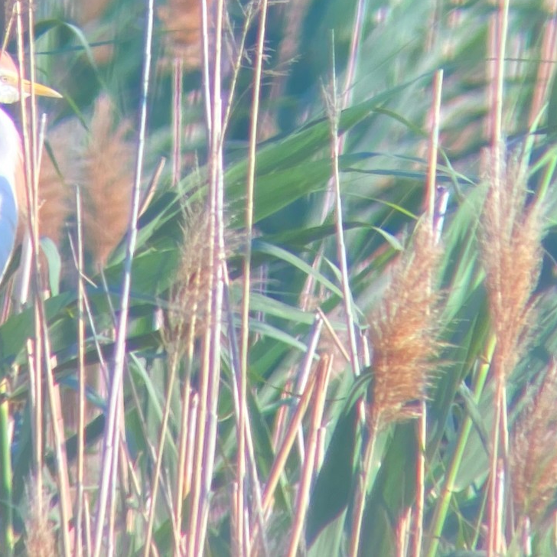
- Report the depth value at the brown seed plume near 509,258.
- 170.8 centimeters
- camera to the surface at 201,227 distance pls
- 180.5 centimeters
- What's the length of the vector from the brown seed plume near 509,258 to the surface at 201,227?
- 31.2 centimeters
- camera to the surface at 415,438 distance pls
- 198.1 centimeters
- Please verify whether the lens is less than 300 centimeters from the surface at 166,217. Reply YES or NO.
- YES
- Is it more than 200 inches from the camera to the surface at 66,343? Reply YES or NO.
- NO
